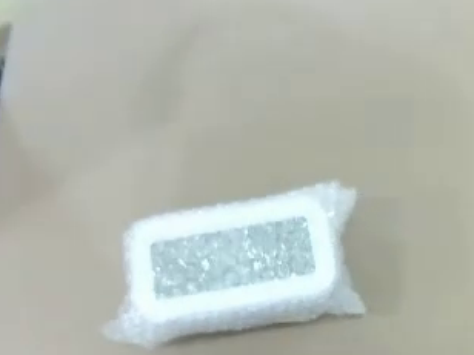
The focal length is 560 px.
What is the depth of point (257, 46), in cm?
49.1
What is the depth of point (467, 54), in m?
0.481
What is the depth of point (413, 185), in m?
0.441
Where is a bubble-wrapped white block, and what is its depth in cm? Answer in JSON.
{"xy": [245, 263], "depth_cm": 36.7}
